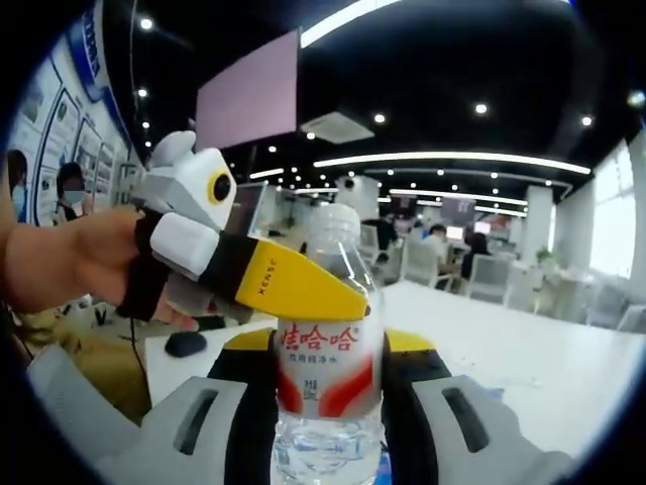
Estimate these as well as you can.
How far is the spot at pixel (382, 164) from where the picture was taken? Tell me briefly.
The spot at pixel (382, 164) is at a depth of 529.4 cm.
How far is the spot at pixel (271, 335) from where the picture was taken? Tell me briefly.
The depth of the spot at pixel (271, 335) is 9.5 cm.
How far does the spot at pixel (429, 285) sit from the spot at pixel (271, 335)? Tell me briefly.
The spot at pixel (271, 335) and the spot at pixel (429, 285) are 246.9 cm apart.
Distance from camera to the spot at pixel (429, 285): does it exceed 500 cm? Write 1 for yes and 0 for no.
0
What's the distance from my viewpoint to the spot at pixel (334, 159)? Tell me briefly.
The range from the camera to the spot at pixel (334, 159) is 501.5 cm.
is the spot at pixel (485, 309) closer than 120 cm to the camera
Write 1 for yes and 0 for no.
1
